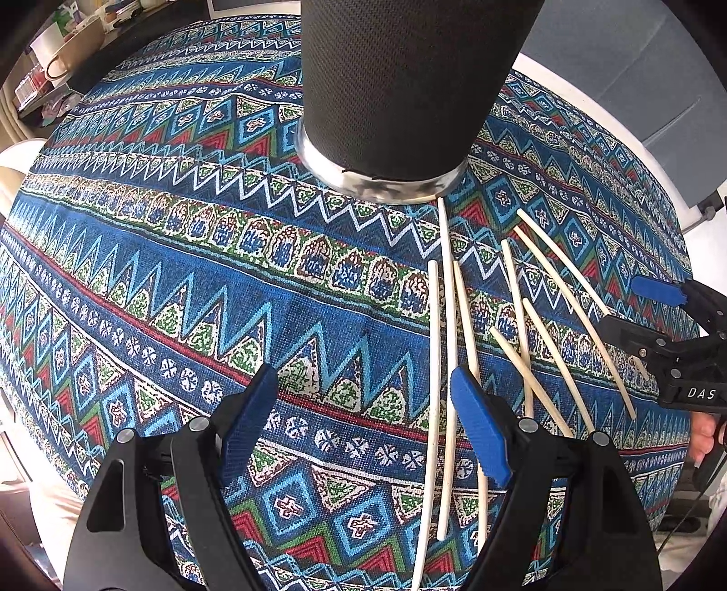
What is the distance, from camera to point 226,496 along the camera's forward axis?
101 mm

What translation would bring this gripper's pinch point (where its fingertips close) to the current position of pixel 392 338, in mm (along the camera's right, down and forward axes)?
(15, -14, 3)

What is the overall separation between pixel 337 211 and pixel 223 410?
4.51 inches

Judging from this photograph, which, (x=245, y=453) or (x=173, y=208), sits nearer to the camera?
(x=245, y=453)

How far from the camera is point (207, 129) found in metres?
0.16

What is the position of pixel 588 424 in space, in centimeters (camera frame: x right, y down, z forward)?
(15.0, 8.6, 12.6)

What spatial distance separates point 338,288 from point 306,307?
0.02 m

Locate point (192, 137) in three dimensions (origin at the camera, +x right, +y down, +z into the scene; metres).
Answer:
(-0.127, -0.118, 0.156)

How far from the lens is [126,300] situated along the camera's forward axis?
122 mm

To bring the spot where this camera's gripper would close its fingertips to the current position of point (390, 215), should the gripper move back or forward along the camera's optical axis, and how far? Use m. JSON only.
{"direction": "forward", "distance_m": 0.022}

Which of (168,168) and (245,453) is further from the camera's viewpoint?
(168,168)

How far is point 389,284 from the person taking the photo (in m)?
0.14

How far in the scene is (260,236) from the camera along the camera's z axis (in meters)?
0.14

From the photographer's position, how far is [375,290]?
13.8 centimetres

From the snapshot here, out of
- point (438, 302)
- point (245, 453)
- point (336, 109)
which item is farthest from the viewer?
point (438, 302)

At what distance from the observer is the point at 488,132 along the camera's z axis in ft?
0.62

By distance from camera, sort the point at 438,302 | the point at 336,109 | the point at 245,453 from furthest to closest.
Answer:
1. the point at 438,302
2. the point at 336,109
3. the point at 245,453

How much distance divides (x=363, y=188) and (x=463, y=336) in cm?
9.8

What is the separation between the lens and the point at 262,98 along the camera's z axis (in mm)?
176

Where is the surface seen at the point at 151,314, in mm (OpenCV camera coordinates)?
(-116, 10, 122)

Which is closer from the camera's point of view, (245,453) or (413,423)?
(245,453)

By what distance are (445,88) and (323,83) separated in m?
0.05

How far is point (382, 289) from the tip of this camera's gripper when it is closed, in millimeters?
40

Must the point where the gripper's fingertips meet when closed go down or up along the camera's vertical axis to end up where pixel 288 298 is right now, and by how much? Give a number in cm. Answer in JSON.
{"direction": "up", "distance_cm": 3.4}

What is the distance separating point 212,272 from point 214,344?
0.125 ft

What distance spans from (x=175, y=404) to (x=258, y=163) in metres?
0.15

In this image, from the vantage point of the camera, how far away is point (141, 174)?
14.7 centimetres
